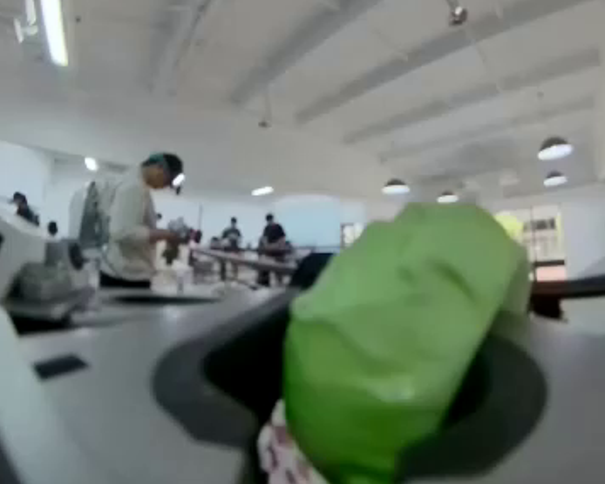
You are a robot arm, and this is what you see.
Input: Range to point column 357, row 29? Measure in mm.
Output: The camera is 2385 millimeters from point column 357, row 29.
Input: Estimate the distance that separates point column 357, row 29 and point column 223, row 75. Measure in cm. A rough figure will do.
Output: The distance is about 217 centimeters.
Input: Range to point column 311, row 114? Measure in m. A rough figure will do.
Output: I'd estimate 4.58 meters.
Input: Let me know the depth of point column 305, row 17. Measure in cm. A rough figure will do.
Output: Its depth is about 222 centimeters.
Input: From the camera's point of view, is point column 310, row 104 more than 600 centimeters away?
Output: No.
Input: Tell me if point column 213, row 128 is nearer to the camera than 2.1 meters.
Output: No.
